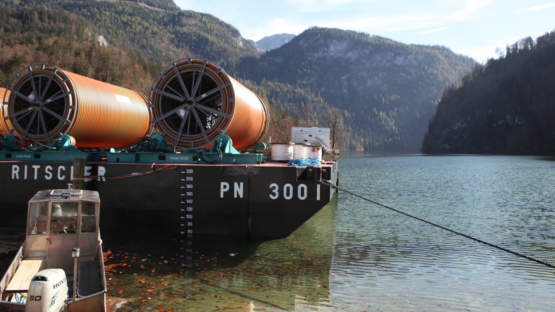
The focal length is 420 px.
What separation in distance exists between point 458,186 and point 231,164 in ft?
81.1

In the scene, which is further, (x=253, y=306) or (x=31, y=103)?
(x=31, y=103)

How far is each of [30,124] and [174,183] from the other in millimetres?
5978

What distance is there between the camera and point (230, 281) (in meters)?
9.06

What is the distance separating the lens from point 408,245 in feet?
41.5

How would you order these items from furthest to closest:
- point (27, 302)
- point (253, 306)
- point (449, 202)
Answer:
1. point (449, 202)
2. point (253, 306)
3. point (27, 302)

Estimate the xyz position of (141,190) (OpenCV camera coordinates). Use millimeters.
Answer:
(-3743, 944, 11641)

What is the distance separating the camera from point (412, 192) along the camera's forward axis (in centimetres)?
2722

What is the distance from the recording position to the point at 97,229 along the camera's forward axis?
822 cm

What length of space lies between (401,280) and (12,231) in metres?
11.1

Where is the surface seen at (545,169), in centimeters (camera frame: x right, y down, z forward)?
(3087, 156, 4881)

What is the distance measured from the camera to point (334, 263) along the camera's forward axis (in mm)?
10625

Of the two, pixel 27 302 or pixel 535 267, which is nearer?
pixel 27 302

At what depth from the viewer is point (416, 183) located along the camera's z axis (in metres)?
33.7

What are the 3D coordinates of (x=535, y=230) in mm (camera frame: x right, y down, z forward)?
(9522, 2739, 15656)

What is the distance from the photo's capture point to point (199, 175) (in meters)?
11.2

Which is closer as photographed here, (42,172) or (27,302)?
(27,302)

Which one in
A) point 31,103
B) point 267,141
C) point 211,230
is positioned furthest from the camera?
point 267,141

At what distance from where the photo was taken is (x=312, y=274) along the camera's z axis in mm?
9680

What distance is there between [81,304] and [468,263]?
899 centimetres

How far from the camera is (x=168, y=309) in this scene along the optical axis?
24.5 ft

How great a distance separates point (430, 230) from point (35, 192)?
12900 mm

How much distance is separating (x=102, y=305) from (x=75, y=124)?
8.34 meters
